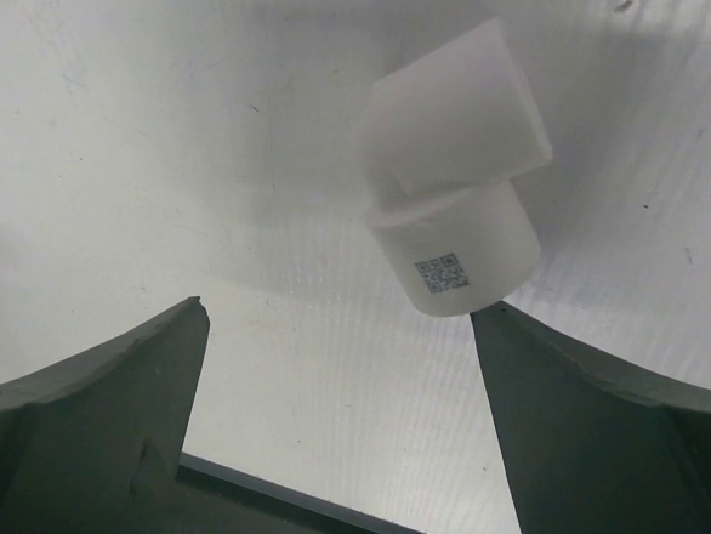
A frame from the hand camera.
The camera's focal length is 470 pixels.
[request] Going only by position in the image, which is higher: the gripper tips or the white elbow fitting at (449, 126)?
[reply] the white elbow fitting at (449, 126)
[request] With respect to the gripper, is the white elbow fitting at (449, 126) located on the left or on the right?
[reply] right
